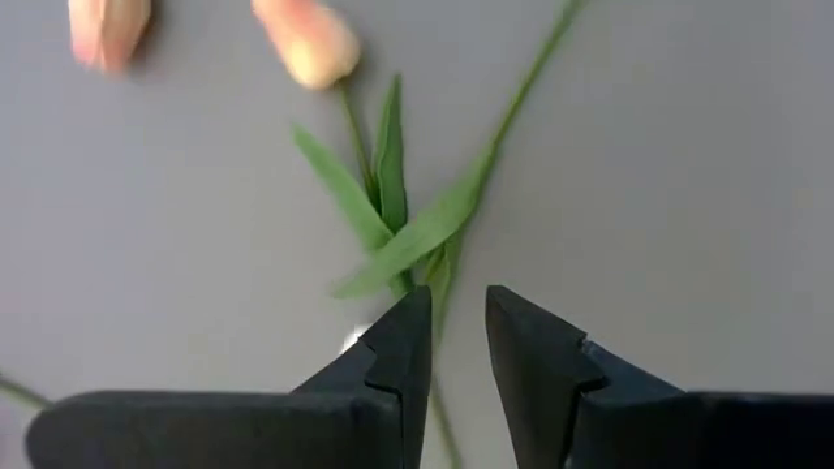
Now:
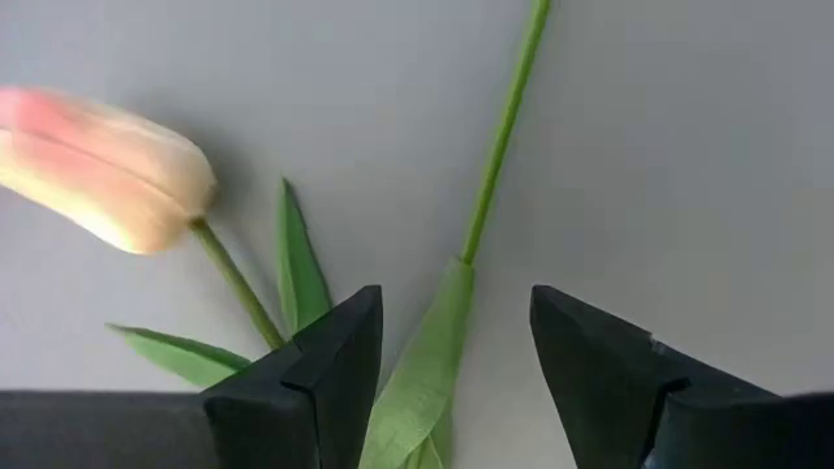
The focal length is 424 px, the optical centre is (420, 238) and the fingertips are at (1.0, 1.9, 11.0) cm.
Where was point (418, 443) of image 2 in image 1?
[440, 242]
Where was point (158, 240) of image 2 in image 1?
[324, 80]
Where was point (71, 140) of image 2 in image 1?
[306, 6]
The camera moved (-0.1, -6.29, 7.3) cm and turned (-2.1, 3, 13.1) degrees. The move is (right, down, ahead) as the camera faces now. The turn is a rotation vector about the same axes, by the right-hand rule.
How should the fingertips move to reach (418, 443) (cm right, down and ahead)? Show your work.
Match in image 1: (440, 242)
Lens distortion: small
Without the rotation = (440, 242) rotated by (2.1, -3, -13.1) degrees = (417, 224)
Shift in y = 224 - 443 = -219 px
Pixels from centre = 224 - 238 = -14 px
Depth = (focal length * move down - pixels from centre * move ahead) / shift = (424 * (-6.29) - (-14) * 7.3) / (-219) = (-2666.96 - (-102.2)) / (-219) = -2564.76 / (-219) = 11.7 cm
Right of the camera = (x - centre x) * depth / focal length = (418 - 420) * 11.7 / 424 = -0.1 cm
Down from the camera = (y - centre y) * depth / focal length = (443 - 238) * 11.7 / 424 = 5.7 cm
Offset = (right, down, depth) - fingertips = (-0.1, 5.7, 11.7) - (1.0, 1.9, 11.0) = (-1.1, 3.8, 0.7) cm
Would closing now pinch that exact spot? no
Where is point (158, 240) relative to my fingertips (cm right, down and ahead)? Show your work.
Match in image 1: (324, 80)
Lens distortion: small
Without the rotation = (324, 80) rotated by (2.1, -3, -13.1) degrees = (263, 89)
Shift in y = 89 - 240 = -151 px
Pixels from centre = 89 - 238 = -149 px
Depth = (focal length * move down - pixels from centre * move ahead) / shift = (424 * (-6.29) - (-149) * 7.3) / (-151) = (-2666.96 - (-1087.7)) / (-151) = -1579.26 / (-151) = 10.5 cm
Right of the camera = (x - centre x) * depth / focal length = (158 - 420) * 10.5 / 424 = -6.5 cm
Down from the camera = (y - centre y) * depth / focal length = (240 - 238) * 10.5 / 424 = 0.0 cm
Offset = (right, down, depth) - fingertips = (-6.5, 0.0, 10.5) - (1.0, 1.9, 11.0) = (-7.5, -1.9, -0.5) cm
Would closing now pinch that exact spot? no
